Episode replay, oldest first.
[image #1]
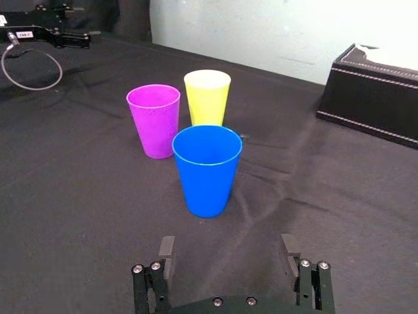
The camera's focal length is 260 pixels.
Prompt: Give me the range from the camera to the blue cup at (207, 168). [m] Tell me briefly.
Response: That's 0.213m.

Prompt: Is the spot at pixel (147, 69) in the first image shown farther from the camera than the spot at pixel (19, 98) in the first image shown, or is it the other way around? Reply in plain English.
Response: Farther: the spot at pixel (147, 69) in the first image shown

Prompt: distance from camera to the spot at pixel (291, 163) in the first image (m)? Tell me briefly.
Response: It's about 0.345m away.

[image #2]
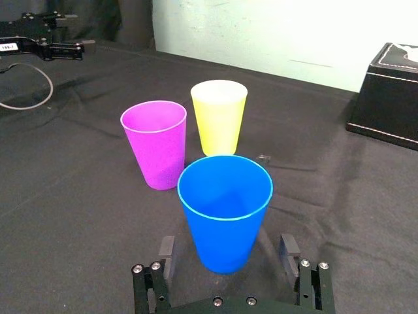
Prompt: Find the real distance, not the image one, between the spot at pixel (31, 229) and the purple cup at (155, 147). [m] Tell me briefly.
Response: That's roughly 0.146m.

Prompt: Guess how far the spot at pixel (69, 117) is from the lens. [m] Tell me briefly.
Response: I'd say 0.418m.

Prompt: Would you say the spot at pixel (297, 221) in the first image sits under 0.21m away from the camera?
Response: No.

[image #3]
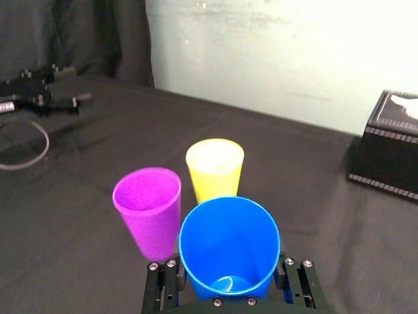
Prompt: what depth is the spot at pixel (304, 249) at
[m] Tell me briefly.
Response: The camera is 0.276m from the spot at pixel (304, 249).

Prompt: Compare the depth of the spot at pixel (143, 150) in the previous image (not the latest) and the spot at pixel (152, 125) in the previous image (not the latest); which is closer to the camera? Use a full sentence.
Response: The spot at pixel (143, 150) in the previous image (not the latest) is closest.

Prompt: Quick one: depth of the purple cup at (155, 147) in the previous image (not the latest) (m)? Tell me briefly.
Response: 0.237m or so.

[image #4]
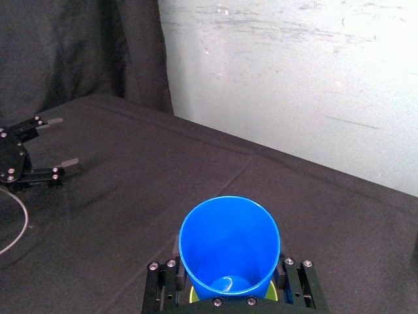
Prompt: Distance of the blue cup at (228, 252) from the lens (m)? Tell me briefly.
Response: That's 0.187m.

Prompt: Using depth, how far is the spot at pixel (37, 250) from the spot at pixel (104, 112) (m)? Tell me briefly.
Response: Approximately 0.409m.

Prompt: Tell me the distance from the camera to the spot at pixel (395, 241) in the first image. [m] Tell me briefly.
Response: Depth: 0.254m.

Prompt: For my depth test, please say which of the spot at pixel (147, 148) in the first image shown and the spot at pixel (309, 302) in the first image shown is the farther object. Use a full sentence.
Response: The spot at pixel (147, 148) in the first image shown is farther.

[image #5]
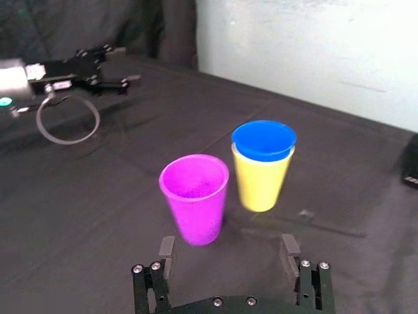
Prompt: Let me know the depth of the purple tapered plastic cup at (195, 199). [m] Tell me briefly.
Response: Roughly 0.219m from the viewpoint.

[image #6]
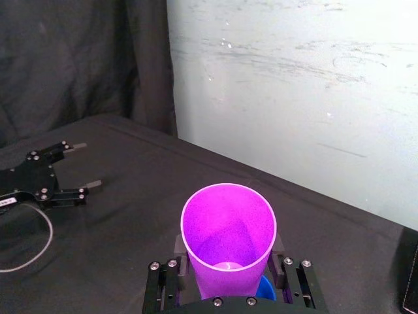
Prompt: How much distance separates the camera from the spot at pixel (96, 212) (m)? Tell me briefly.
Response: It's about 0.450m away.

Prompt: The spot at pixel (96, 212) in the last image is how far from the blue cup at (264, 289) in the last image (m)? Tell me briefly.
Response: My estimate is 0.331m.

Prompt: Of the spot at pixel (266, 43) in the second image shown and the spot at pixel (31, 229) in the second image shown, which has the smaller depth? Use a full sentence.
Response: Pretty sure it's the spot at pixel (31, 229) in the second image shown.

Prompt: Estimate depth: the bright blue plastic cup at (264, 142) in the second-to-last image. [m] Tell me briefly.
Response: I'd estimate 0.303m.

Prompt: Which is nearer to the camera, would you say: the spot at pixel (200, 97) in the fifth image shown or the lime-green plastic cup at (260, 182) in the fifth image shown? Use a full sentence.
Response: I'd say the lime-green plastic cup at (260, 182) in the fifth image shown.

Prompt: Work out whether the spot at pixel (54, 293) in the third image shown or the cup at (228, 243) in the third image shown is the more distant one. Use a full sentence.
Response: The more distant is the spot at pixel (54, 293) in the third image shown.

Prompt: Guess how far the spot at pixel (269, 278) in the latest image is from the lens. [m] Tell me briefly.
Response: 0.334m or so.

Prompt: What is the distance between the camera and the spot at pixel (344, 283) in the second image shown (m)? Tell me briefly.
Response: The depth is 0.200m.

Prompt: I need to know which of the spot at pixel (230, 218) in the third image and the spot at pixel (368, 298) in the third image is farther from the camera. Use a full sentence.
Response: I think the spot at pixel (368, 298) in the third image.

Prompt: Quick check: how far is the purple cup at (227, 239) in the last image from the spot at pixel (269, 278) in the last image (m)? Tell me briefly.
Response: Around 0.180m.

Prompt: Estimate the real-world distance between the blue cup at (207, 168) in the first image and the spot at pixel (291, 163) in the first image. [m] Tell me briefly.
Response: Estimated: 0.172m.

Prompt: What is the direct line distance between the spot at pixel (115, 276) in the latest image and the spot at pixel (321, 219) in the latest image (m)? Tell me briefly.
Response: My estimate is 0.323m.

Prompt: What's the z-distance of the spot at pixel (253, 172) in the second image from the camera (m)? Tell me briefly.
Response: It's 0.193m away.

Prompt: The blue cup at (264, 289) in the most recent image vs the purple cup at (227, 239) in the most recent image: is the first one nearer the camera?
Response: No.

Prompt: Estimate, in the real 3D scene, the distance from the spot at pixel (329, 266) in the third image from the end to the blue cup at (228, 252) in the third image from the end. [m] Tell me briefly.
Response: Approximately 0.162m.

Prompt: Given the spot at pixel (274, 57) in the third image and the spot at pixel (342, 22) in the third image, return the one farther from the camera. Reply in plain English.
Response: Looks like the spot at pixel (274, 57) in the third image.

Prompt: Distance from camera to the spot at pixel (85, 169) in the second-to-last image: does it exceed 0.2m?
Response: Yes.

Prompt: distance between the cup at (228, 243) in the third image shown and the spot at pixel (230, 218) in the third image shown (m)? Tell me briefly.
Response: Best guess: 0.021m.

